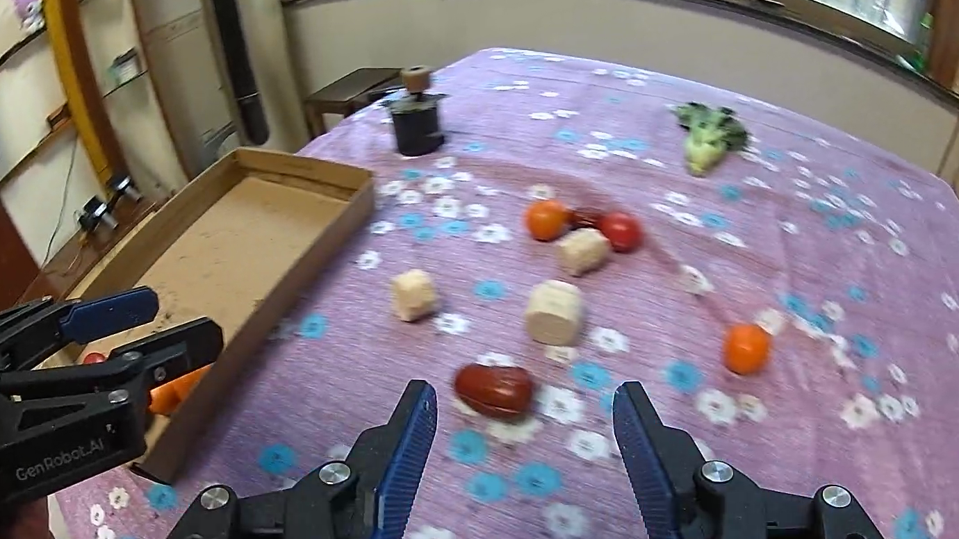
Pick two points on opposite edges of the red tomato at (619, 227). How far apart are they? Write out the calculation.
True size: about 3.3 cm
Edges: (609, 213), (636, 249)
Size in the image = sqrt((636 - 609)^2 + (249 - 213)^2) = 45 px
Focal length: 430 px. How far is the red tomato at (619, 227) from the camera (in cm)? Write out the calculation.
Distance from the camera = focal length * true size / size in the image = 430 * 3.3 / 45 = 31.5 cm
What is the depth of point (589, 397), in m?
0.238
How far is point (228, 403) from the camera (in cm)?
22.6
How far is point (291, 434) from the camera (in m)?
0.216
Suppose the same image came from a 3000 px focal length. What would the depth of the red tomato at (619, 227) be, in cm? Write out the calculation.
Distance from the camera = focal length * true size / size in the image = 3000 * 3.3 / 45 = 220.0 cm
